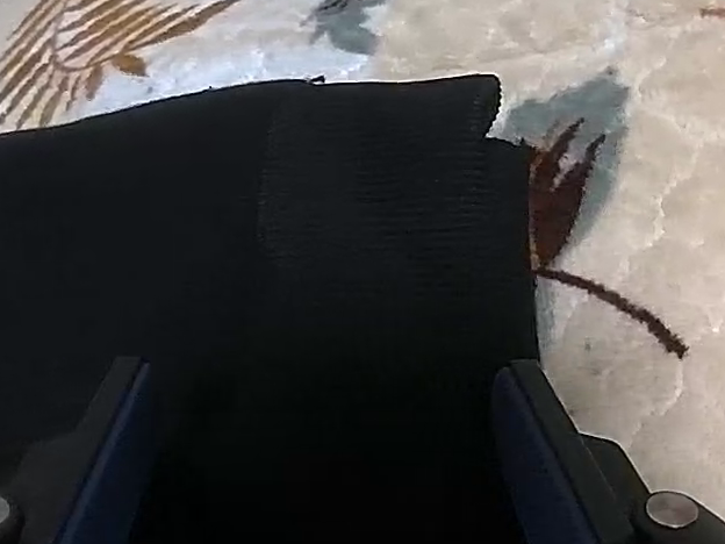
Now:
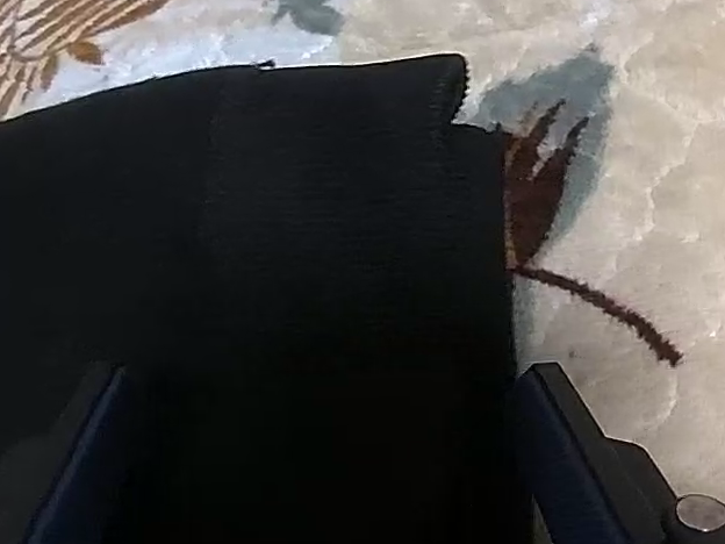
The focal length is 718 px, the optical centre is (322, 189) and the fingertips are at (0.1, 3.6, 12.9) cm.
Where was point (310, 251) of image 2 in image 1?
[356, 248]
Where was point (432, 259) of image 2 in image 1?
[465, 256]
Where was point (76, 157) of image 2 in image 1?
[124, 163]
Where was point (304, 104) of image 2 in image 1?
[348, 117]
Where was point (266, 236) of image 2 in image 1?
[316, 235]
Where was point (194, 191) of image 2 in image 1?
[249, 194]
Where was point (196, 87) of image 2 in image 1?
[243, 101]
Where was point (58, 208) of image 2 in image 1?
[117, 208]
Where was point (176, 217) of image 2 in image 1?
[231, 218]
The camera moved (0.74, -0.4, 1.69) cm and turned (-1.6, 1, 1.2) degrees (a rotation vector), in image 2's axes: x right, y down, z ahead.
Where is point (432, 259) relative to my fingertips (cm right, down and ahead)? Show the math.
Same point in image 1: (465, 256)
Lens distortion: small
Corrected for the turn = (465, 256) rotated by (1.6, -1, -1.2) degrees = (453, 233)
Parallax in y = 233 - 259 = -26 px
Pixels from centre = 233 - 189 = 44 px
Depth = (focal length · move down - pixels from centre · move ahead) / parallax = (718 · (-0.4) - 44 · 1.69) / (-26) = (-287.2 - 74.36) / (-26) = -361.56 / (-26) = 13.9 cm
Right of the camera = (x - centre x) · depth / focal length = (432 - 322) · 13.9 / 718 = 2.1 cm
Down from the camera = (y - centre y) · depth / focal length = (259 - 189) · 13.9 / 718 = 1.4 cm
Offset = (right, down, depth) - fingertips = (2.1, 1.4, 13.9) - (0.1, 3.6, 12.9) = (2.0, -2.2, 1.0) cm
Between the fingers? no
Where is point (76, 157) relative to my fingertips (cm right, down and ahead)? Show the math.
Same point in image 1: (124, 163)
Lens distortion: too large to triangulate
Depth ≈ 17.1 cm
Right of the camera ≈ -6.1 cm
Down from the camera ≈ -0.8 cm
Offset = (right, down, depth) - fingertips = (-6.1, -0.8, 17.1) - (0.1, 3.6, 12.9) = (-6.2, -4.4, 4.2) cm
Between the fingers? no
